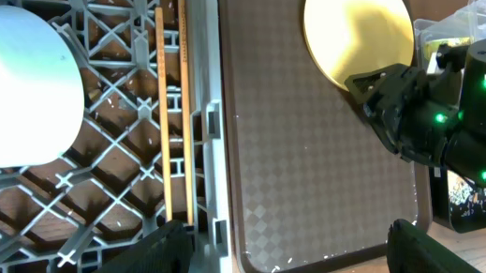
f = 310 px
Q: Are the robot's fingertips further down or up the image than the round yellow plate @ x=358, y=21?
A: down
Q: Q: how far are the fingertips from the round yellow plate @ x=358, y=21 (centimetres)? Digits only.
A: 40.6
